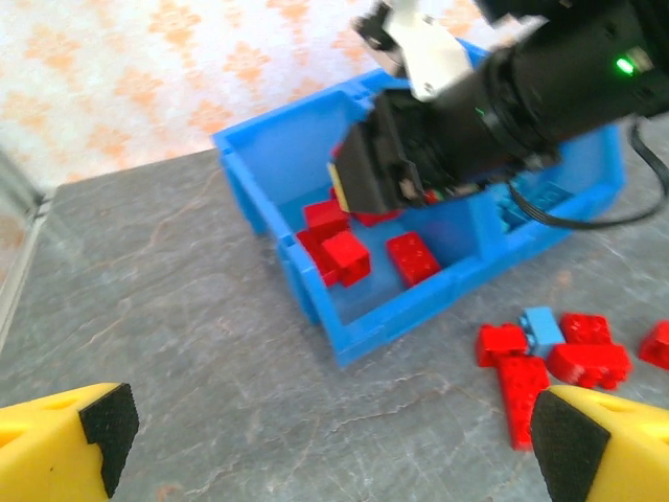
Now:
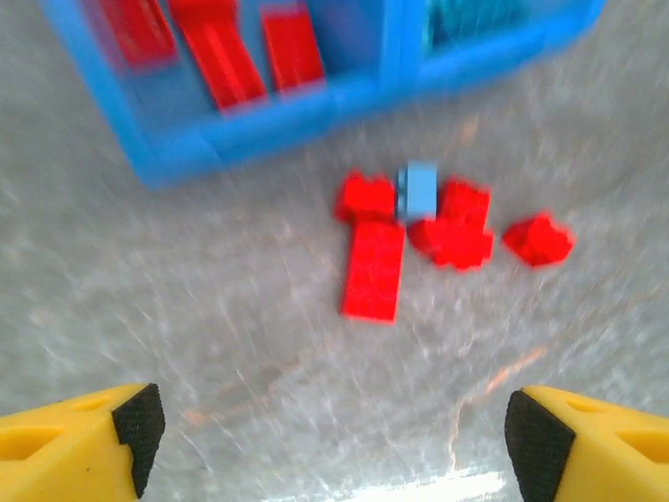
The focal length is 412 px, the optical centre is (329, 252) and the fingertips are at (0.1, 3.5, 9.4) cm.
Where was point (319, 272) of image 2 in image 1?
[482, 413]
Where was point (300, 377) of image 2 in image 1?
out of view
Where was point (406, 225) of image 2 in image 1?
[542, 358]
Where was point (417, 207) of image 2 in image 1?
[547, 340]
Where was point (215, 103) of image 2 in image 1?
[371, 305]
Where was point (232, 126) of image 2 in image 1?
[392, 310]
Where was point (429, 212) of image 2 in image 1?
[558, 342]
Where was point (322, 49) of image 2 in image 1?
[435, 253]
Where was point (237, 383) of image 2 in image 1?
out of view
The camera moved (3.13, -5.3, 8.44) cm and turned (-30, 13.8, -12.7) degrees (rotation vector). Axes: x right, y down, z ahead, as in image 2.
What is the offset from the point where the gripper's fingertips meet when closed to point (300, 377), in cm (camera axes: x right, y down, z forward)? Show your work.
Same point in image 1: out of view, so can't triangulate
Depth by eye ≈ 25.6 cm
Right of the camera = (x - centre x) · depth / focal length = (300 - 329) · 25.6 / 412 = -1.8 cm
Down from the camera = (y - centre y) · depth / focal length = (377 - 252) · 25.6 / 412 = 7.8 cm
Offset = (right, down, depth) - fingertips = (-1.8, 7.8, 25.6) - (0.1, 3.5, 9.4) = (-1.9, 4.3, 16.2) cm
Is that point where the fingertips would close? no
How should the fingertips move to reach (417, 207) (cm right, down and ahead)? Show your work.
Same point in image 1: (547, 340)
Lens distortion: small
Without the rotation = (547, 340) rotated by (30, -13.8, 12.7) degrees = (433, 154)
Parallax in y = 154 - 207 = -53 px
Pixels from centre = 154 - 252 = -98 px
Depth = (focal length · move down - pixels from centre · move ahead) / parallax = (412 · (-5.3) - (-98) · 8.44) / (-53) = (-2183.6 - (-827.12)) / (-53) = -1356.48 / (-53) = 25.6 cm
Right of the camera = (x - centre x) · depth / focal length = (417 - 329) · 25.6 / 412 = 5.5 cm
Down from the camera = (y - centre y) · depth / focal length = (207 - 252) · 25.6 / 412 = -2.8 cm
Offset = (right, down, depth) - fingertips = (5.5, -2.8, 25.6) - (0.1, 3.5, 9.4) = (5.4, -6.3, 16.2) cm
Is that point where the fingertips would close? no
